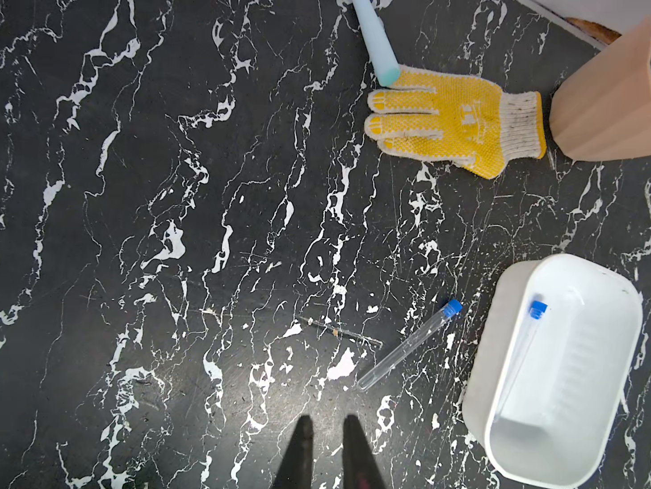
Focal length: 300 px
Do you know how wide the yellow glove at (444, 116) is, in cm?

10.4 cm

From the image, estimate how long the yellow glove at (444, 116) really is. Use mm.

236 mm

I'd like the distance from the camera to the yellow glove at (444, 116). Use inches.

14.0 in

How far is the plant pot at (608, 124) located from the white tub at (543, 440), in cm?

36.9 cm

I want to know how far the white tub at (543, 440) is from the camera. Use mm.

398 mm

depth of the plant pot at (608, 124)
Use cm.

32.1 cm

